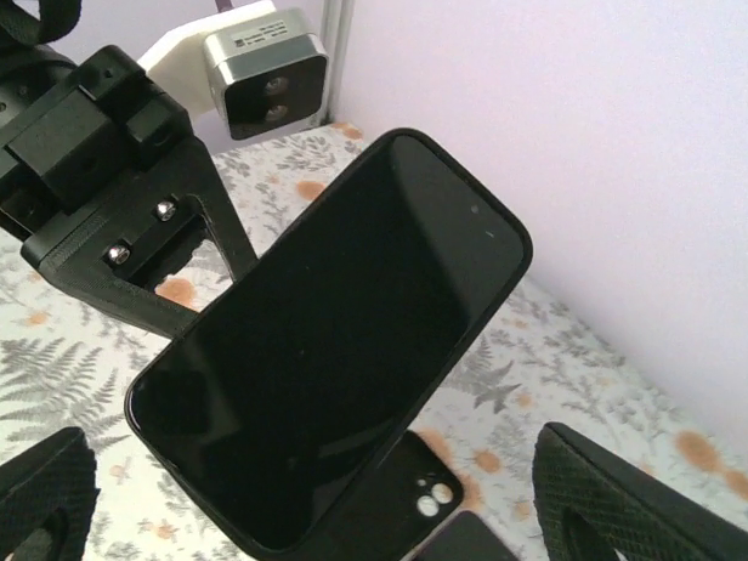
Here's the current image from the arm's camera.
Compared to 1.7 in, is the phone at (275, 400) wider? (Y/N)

Y.

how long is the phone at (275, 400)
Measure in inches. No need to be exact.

6

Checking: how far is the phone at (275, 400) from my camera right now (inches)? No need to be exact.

6

